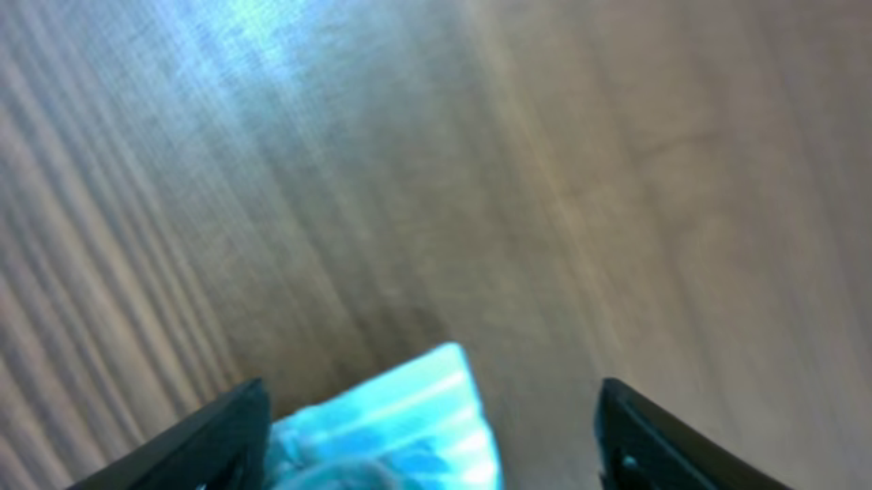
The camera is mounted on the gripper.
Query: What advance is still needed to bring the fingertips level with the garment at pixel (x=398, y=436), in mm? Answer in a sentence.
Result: The garment at pixel (x=398, y=436) lies ahead of the gripper tips, along the gripper axis, by 27 mm.
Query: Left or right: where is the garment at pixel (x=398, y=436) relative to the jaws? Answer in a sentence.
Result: To grasp the garment at pixel (x=398, y=436), the jaws have to slide left.
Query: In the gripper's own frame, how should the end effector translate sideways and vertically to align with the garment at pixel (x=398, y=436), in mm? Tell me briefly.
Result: Shift 11 mm left and 43 mm down.
